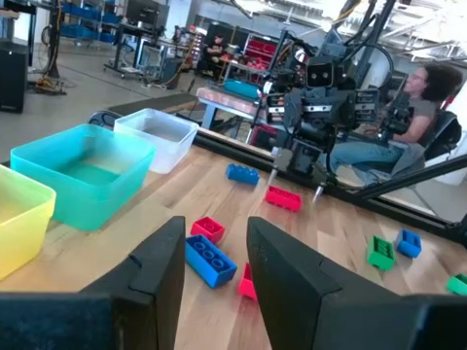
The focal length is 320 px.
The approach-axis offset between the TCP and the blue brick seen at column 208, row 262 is 193mm.
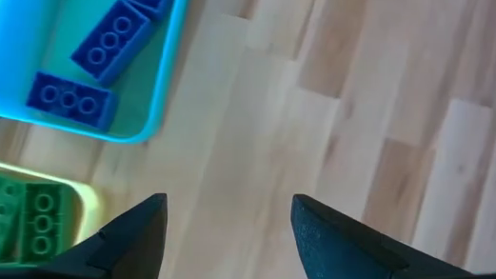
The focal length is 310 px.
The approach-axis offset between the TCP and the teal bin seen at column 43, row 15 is 180mm.
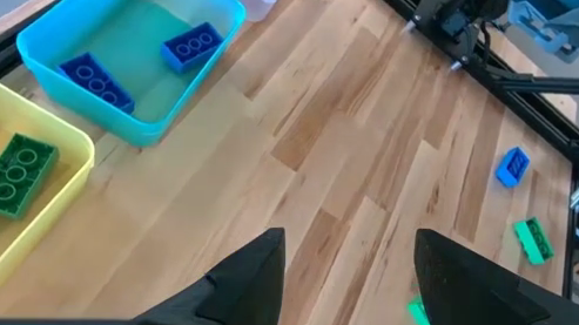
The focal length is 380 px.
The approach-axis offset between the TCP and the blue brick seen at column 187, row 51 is 334mm.
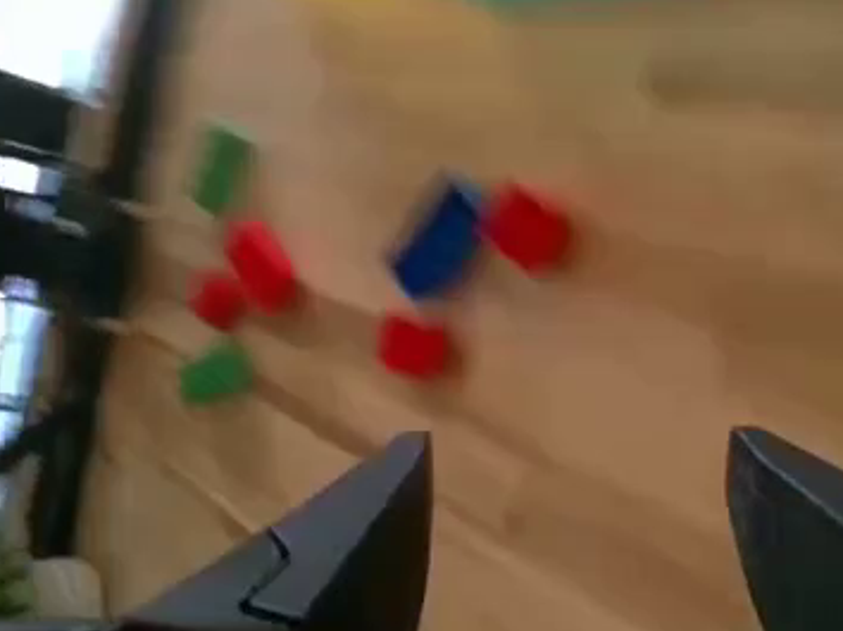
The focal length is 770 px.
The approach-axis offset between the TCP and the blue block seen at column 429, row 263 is 310mm.
